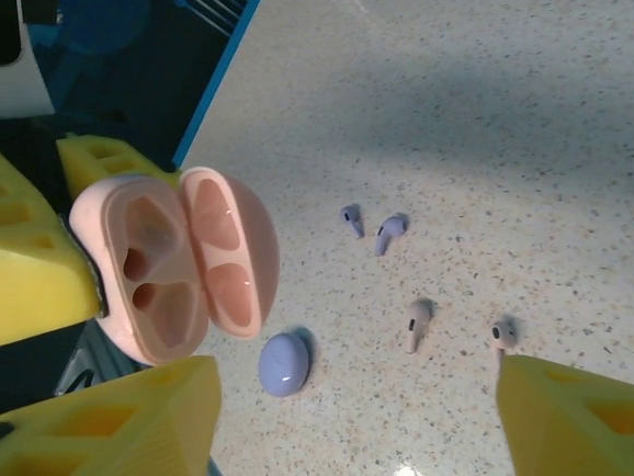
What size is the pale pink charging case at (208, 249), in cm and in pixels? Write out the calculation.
True size ≈ 4.1 cm
Endpoints: (103, 280), (274, 230)
Size in pixels = √((274 - 103)² + (280 - 230)²) = 178 px
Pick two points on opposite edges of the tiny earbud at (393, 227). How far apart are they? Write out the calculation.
True size ≈ 3.2 cm
Endpoints: (375, 247), (404, 217)
Size in pixels = √((404 - 375)² + (247 - 217)²) = 42 px
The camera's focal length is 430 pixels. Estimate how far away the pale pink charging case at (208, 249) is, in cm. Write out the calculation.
Depth = focal length · true size / size in pixels = 430 · 4.1 / 178 = 9.9 cm
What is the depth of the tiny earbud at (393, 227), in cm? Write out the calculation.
Depth = focal length · true size / size in pixels = 430 · 3.2 / 42 = 32.8 cm
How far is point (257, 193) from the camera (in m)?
0.488
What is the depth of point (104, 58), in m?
0.649
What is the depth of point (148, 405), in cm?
6.9
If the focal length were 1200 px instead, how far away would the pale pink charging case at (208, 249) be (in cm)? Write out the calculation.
Depth = focal length · true size / size in pixels = 1200 · 4.1 / 178 = 27.6 cm
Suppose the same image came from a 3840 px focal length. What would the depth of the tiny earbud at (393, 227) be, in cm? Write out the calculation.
Depth = focal length · true size / size in pixels = 3840 · 3.2 / 42 = 292.6 cm
